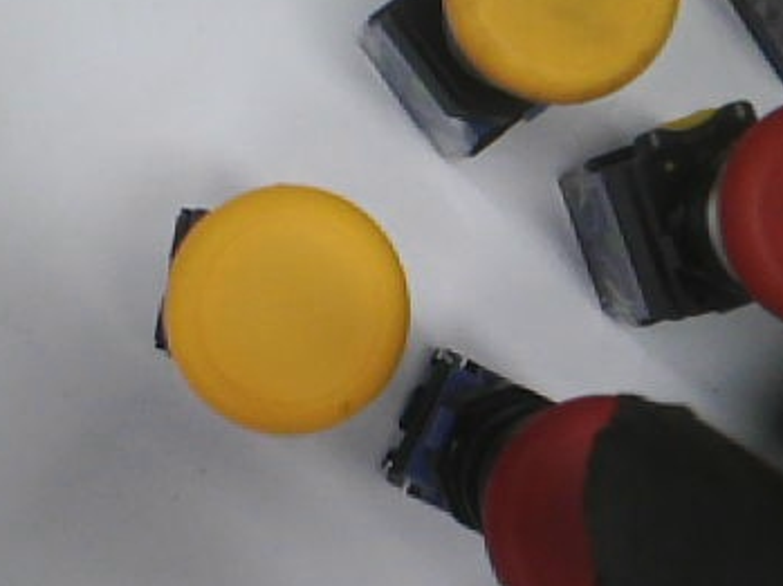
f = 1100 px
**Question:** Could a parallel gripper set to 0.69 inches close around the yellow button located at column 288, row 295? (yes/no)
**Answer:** No.

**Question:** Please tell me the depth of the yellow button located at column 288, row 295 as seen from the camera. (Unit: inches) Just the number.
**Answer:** 7

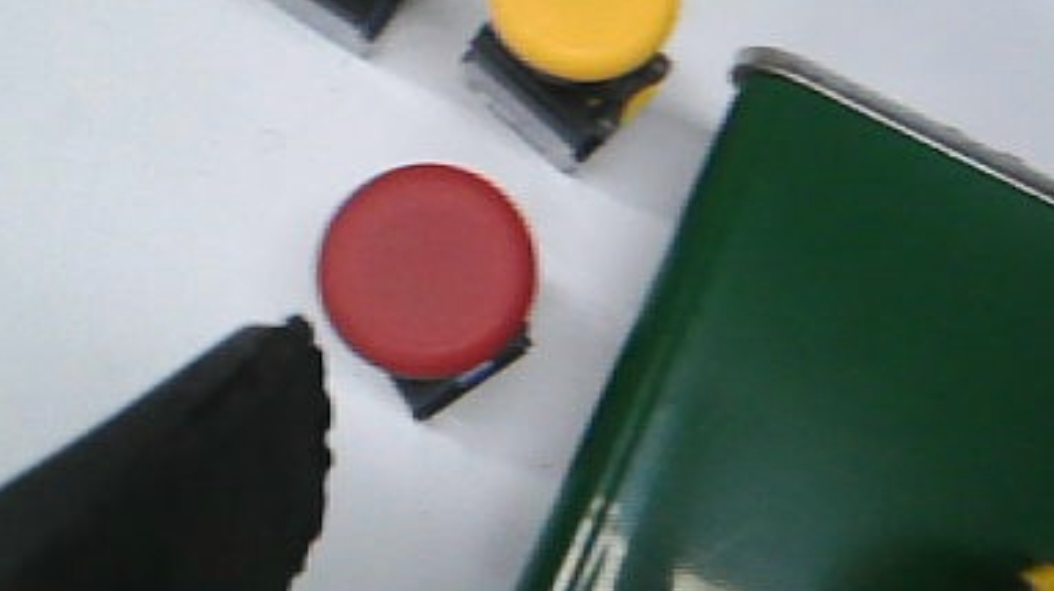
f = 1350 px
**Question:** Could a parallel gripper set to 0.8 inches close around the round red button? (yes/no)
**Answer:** No.

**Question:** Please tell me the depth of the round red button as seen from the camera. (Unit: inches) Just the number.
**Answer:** 9

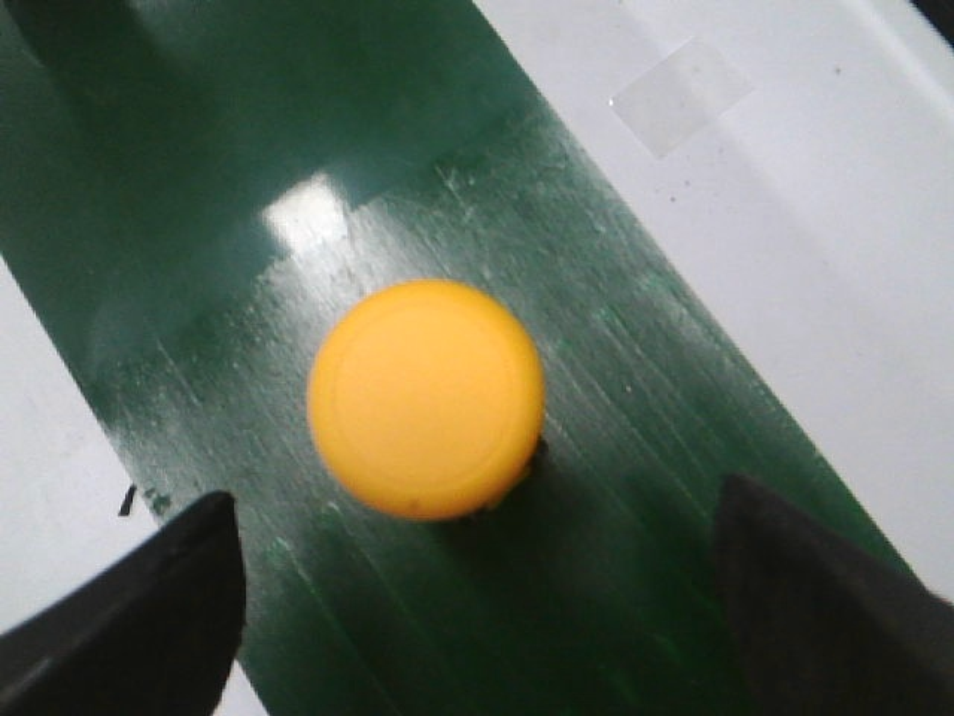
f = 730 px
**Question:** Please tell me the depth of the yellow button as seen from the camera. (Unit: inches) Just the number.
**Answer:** 4

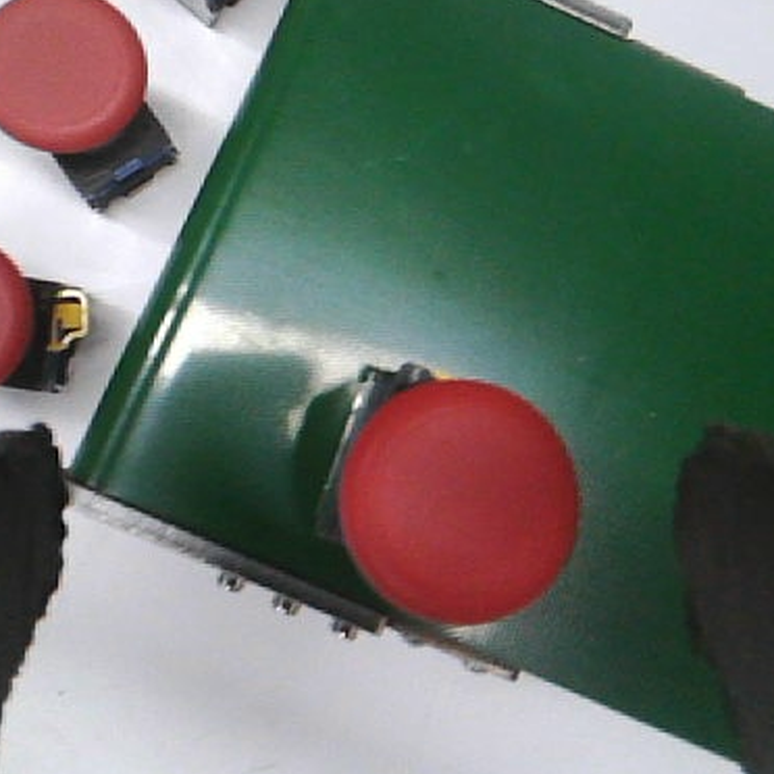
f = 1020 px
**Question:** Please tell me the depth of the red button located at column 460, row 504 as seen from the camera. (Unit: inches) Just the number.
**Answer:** 6

